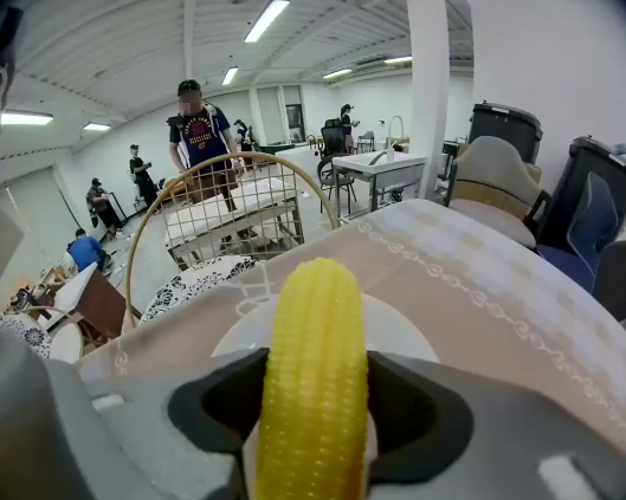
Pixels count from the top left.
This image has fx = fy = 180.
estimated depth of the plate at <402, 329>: 106 millimeters.
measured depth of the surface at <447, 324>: 111 millimeters.
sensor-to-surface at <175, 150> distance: 1268 millimeters.
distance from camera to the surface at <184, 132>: 1209 millimeters.
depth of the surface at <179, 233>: 702 millimeters.
